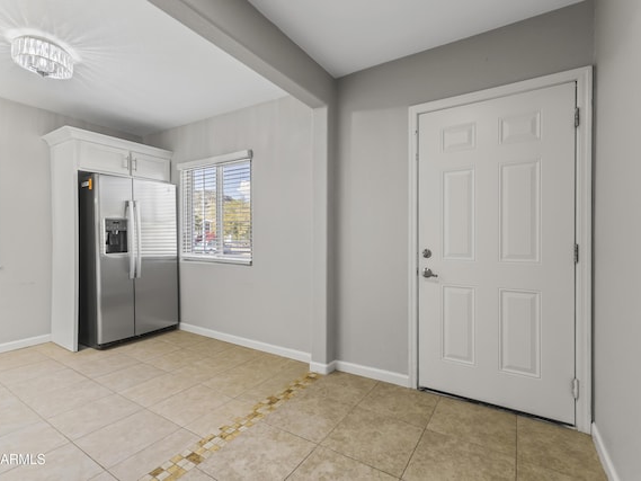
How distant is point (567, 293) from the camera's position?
189 centimetres

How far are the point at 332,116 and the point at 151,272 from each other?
2.72 metres

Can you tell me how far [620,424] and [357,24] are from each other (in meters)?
2.57

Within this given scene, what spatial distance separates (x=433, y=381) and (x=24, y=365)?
358 centimetres

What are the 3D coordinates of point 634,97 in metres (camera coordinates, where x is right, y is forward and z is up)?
(1.27, 1.27, 0.58)

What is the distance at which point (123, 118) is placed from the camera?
376cm

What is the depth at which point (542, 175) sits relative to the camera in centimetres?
195

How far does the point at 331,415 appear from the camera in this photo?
2095mm

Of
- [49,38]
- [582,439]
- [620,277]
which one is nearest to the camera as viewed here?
[620,277]

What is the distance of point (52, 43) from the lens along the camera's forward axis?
2.28 m

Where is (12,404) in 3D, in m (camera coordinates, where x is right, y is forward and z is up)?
(-2.14, 2.25, -1.14)

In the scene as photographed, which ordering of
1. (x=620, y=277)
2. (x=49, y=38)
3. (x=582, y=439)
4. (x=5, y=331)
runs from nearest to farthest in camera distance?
(x=620, y=277), (x=582, y=439), (x=49, y=38), (x=5, y=331)

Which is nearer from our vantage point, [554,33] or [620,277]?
[620,277]

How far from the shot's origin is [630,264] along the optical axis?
1.31 meters

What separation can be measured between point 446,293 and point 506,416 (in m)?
0.84

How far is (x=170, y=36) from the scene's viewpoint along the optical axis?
7.26ft

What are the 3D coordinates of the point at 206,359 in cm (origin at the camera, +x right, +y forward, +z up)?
(-109, 307, -114)

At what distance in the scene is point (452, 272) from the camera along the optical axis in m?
2.27

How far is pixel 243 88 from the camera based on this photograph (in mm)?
2998

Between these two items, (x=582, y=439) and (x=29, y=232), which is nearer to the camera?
(x=582, y=439)

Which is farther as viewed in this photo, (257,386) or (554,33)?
(257,386)

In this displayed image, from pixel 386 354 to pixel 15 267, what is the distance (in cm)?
382

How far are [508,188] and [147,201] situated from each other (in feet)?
11.9
